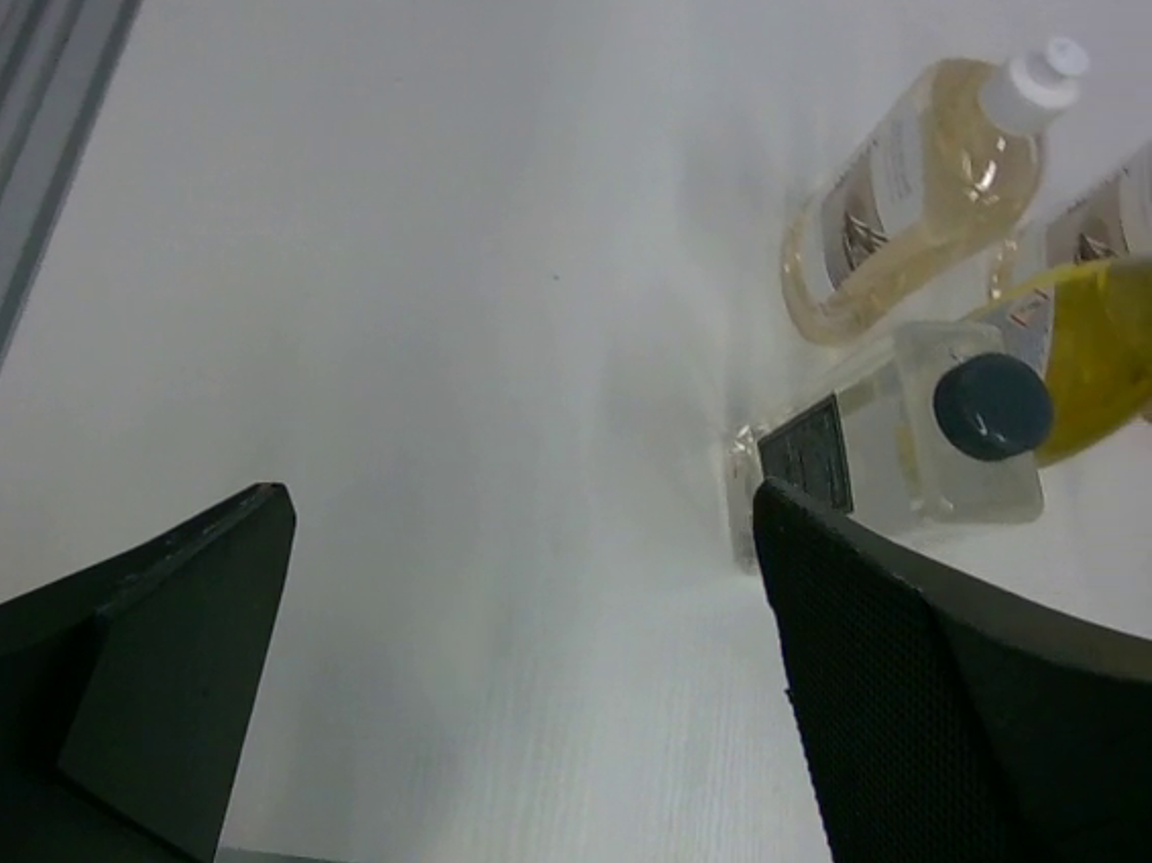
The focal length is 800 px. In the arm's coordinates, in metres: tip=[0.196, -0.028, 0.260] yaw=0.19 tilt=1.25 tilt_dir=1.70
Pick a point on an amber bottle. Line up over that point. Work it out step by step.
Amber bottle: at (908, 194)
Going straight down, the gripper lands at: (436, 625)
Error right in the image ~ 0.198 m
Error up in the image ~ 0.179 m
Image right, in the arm's axes = (cos(yaw), sin(yaw)) = (cos(0.19), sin(0.19)) = (0.982, 0.189)
Image up, in the arm's axes = (-sin(yaw), cos(yaw)) = (-0.189, 0.982)
Move = error right * image right + error up * image up = 0.198 * (0.982, 0.189) + 0.179 * (-0.189, 0.982) = (0.161, 0.213) m
Goal = tip + move = (0.196, -0.028) + (0.161, 0.213) = (0.357, 0.185) m
Distance to move = sqrt(0.161**2 + 0.213**2) = 0.267 m
Lined up to begin with (within 0.02 m)? 0.267 >= 0.02, so no
